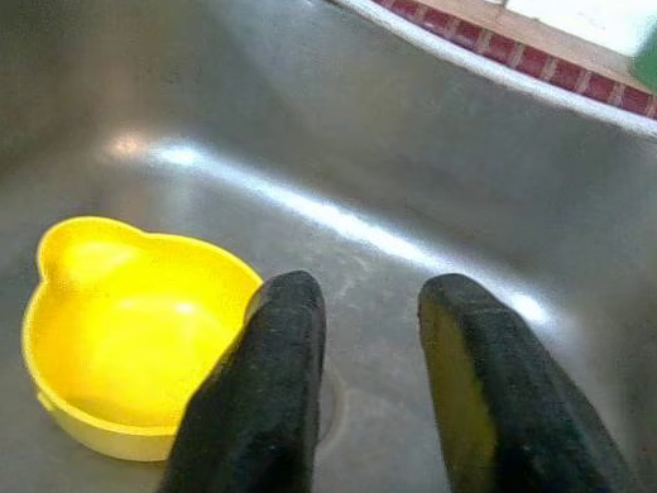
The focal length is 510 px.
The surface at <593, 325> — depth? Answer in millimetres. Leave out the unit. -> 306
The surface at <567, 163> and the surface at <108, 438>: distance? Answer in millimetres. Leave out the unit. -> 260
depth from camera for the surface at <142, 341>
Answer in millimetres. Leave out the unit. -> 253
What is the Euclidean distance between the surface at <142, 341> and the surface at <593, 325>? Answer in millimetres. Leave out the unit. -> 261
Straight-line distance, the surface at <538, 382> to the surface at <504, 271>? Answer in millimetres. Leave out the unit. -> 276
